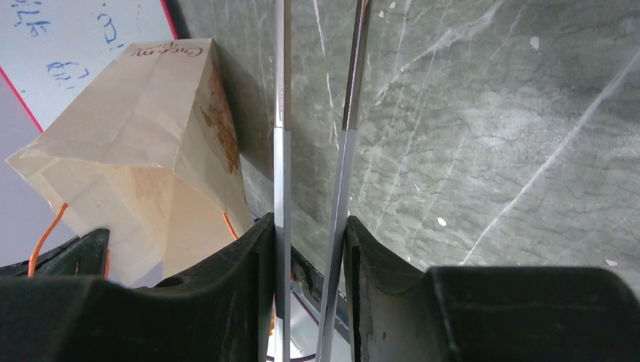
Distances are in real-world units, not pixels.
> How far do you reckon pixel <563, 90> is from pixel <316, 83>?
Around 0.195 m
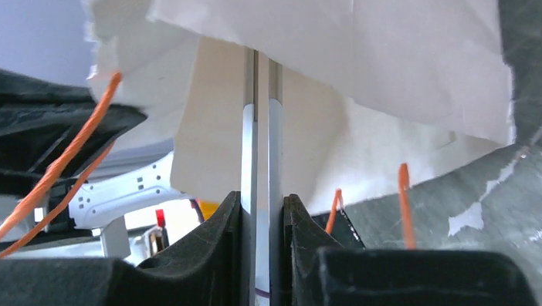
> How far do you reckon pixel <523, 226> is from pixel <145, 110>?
Around 0.228 m
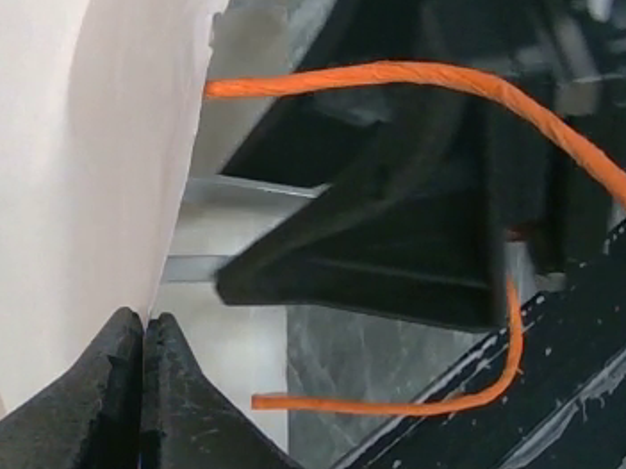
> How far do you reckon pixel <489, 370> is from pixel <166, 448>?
Around 0.398 m
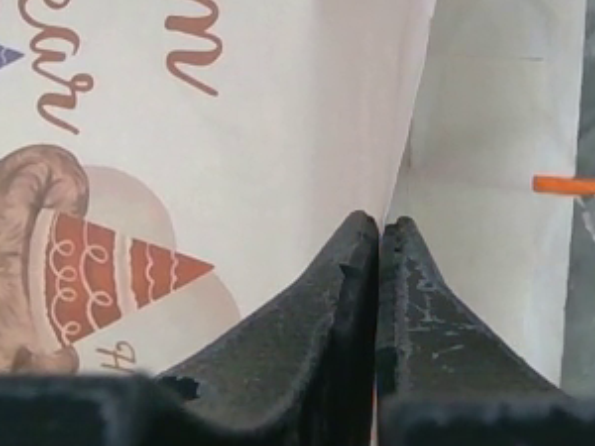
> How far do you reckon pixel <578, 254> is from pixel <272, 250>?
Around 0.186 m
